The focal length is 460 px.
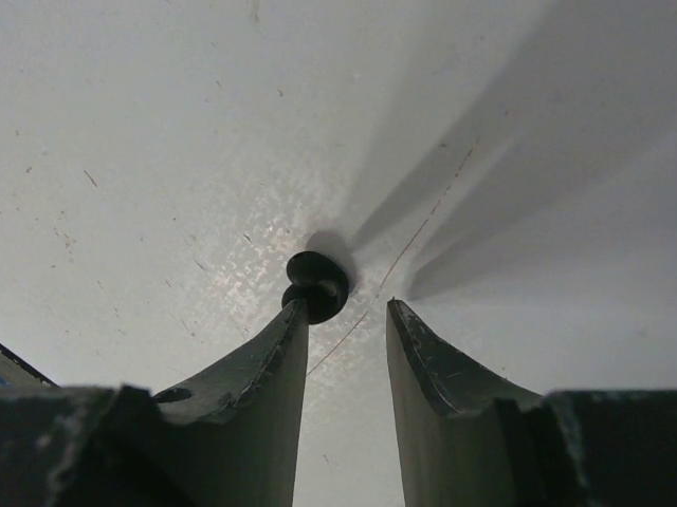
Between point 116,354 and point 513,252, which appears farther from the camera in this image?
point 116,354

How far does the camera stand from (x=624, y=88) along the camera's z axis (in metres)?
0.09

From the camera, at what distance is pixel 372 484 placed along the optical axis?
23.8cm

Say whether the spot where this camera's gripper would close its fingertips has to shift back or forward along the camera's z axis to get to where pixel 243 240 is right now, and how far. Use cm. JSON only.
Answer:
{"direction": "forward", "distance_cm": 1.9}

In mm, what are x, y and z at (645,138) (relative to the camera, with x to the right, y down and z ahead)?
(67, -25, 96)

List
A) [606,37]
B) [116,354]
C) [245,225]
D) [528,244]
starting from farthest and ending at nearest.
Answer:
[116,354] > [245,225] > [528,244] > [606,37]

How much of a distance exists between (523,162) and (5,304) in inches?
12.85

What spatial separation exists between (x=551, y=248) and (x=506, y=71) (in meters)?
0.05

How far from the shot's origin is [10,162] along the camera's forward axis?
0.20 meters

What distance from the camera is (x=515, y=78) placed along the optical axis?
0.329ft

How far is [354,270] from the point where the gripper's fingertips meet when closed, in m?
0.01

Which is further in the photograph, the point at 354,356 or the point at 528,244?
the point at 354,356

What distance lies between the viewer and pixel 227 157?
5.83 inches

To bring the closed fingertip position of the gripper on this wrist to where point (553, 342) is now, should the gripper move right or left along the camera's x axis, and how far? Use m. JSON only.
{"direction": "right", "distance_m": 0.063}

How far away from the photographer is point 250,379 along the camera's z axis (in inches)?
3.21

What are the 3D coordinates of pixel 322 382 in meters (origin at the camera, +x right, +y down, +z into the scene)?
(-0.007, 0.058, 0.202)

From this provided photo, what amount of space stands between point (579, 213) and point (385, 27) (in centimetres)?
6.5

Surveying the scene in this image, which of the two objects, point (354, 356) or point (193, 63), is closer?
point (193, 63)

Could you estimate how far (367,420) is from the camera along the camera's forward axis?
0.20 m

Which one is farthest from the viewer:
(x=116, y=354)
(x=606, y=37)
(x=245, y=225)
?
(x=116, y=354)

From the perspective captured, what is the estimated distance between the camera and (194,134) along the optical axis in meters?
0.15

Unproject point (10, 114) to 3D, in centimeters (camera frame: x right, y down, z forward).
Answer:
(-13.0, -5.5, 18.2)

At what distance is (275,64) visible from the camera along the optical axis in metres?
0.12

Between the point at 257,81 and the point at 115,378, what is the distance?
0.802 feet

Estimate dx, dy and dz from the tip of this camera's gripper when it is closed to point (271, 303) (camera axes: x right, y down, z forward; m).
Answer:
(-0.030, 0.002, 0.034)

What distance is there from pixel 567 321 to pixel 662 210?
1.64 inches

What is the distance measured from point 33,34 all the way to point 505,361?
19.1 centimetres
